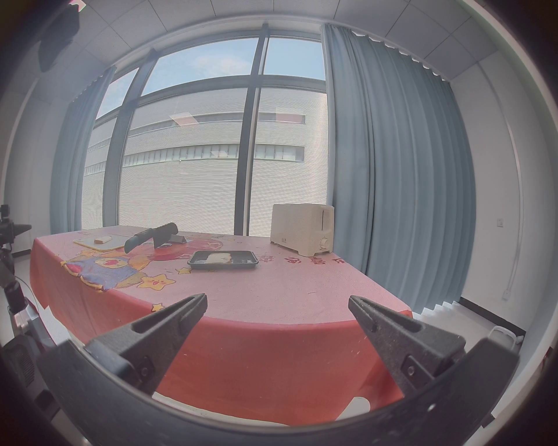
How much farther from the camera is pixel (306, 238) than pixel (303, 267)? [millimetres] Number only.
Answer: 87
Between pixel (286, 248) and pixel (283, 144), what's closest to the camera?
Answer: pixel (286, 248)
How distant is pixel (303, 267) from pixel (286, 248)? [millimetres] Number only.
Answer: 179
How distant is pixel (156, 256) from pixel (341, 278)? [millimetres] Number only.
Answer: 452
